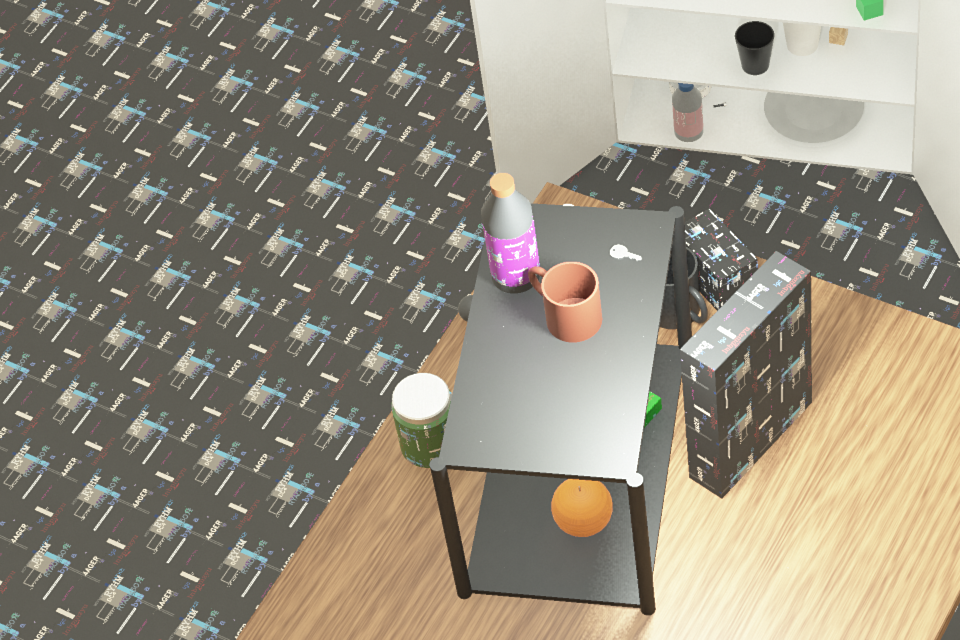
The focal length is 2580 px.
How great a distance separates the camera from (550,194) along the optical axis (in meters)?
3.857

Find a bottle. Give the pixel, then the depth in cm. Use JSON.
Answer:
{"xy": [509, 235], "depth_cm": 326.4}

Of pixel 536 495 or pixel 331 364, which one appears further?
pixel 331 364

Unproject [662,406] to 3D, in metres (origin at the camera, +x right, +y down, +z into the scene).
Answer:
(0.254, 0.120, 3.588)

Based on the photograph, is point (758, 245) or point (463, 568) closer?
point (463, 568)

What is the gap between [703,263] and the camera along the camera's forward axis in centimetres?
364.3

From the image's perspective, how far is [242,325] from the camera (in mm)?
4959

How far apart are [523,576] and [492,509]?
117 mm

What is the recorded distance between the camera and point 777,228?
4965 millimetres

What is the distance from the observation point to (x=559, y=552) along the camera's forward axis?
3461 mm

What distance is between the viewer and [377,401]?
4.815m

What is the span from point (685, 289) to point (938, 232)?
151.4 cm

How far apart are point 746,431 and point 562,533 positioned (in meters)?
0.284

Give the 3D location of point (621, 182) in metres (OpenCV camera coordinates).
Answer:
(0.279, -0.271, 5.077)

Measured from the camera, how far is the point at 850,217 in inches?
195.39

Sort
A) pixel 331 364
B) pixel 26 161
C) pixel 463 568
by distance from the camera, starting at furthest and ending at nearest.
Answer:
1. pixel 26 161
2. pixel 331 364
3. pixel 463 568

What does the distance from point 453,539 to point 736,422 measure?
0.408 m

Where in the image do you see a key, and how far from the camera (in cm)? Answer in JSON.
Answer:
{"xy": [622, 253], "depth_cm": 337.5}

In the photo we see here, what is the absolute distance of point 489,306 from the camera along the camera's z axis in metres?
3.349
